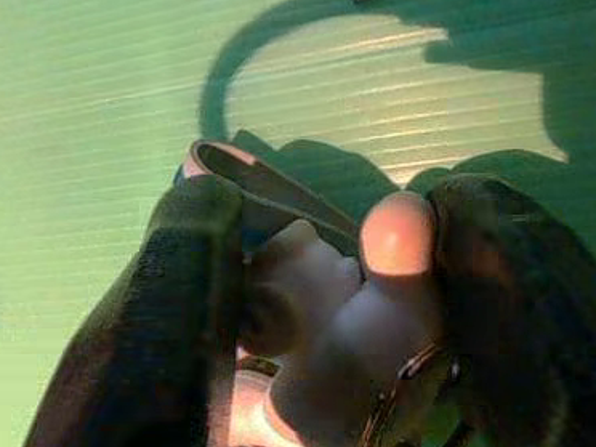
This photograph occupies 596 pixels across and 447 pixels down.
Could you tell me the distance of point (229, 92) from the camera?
5.21 inches

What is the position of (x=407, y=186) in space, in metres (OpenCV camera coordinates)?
(0.019, -0.006, 0.113)

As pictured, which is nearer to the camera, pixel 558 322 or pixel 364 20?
pixel 558 322

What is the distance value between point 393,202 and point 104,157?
7.8 centimetres

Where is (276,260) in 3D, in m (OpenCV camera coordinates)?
(-0.003, 0.005, 0.099)

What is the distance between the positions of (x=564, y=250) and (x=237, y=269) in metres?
0.039

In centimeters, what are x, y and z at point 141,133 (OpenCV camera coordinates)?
(-3.5, -2.0, 14.2)

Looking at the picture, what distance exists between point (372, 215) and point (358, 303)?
0.044ft

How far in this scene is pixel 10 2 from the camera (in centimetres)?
15.6

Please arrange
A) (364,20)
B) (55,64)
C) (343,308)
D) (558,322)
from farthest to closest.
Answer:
(55,64)
(364,20)
(343,308)
(558,322)

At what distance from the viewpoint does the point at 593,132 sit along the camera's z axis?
102 millimetres

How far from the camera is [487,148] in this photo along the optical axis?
10.9 cm

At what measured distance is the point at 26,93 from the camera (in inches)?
6.12

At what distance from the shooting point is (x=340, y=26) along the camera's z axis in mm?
121

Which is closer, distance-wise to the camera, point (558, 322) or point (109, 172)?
point (558, 322)

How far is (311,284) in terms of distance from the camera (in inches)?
3.80

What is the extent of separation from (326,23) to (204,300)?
73mm

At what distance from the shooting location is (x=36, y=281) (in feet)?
0.515

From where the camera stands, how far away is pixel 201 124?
13.6 centimetres

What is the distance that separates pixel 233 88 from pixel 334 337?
6.2 cm

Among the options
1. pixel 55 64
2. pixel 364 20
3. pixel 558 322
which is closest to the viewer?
pixel 558 322

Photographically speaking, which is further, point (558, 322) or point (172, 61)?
point (172, 61)

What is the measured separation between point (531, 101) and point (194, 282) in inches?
2.64
